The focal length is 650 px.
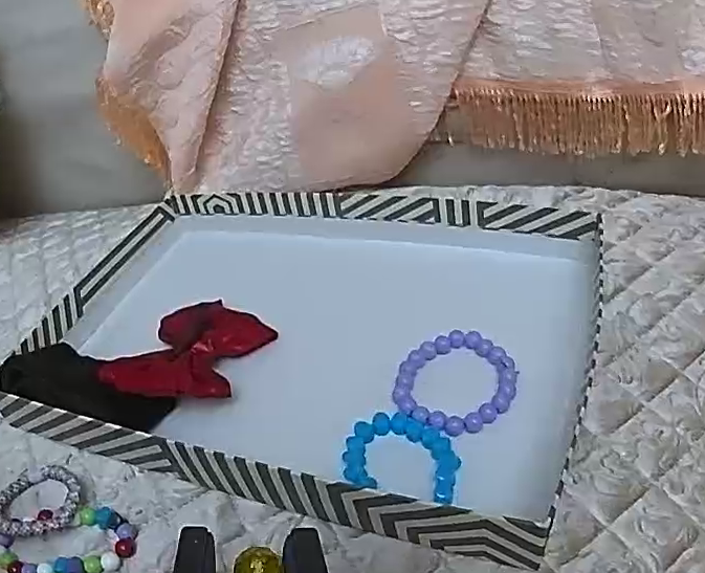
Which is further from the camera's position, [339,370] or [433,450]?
[339,370]

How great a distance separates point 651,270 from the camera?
0.391 m

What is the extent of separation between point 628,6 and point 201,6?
323 millimetres

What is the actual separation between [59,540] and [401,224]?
295 mm

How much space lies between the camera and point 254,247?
481 millimetres

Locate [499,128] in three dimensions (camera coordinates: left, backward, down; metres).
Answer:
(-0.113, -0.473, -0.121)

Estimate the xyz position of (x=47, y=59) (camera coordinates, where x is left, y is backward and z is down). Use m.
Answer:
(0.304, -0.594, -0.249)

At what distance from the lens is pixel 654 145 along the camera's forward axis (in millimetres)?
440

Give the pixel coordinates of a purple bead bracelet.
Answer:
[457, 383]

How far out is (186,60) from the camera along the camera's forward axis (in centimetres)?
50.9

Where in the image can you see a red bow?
(193,350)

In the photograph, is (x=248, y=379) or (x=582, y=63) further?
(x=582, y=63)

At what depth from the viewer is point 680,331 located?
1.124 feet

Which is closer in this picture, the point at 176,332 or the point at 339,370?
the point at 339,370

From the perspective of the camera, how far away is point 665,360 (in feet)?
1.072

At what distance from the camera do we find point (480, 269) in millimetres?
413

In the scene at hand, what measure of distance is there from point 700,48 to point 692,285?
17.0 centimetres

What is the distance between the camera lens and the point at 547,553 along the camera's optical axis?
248 mm

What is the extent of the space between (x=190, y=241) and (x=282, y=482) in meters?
0.290
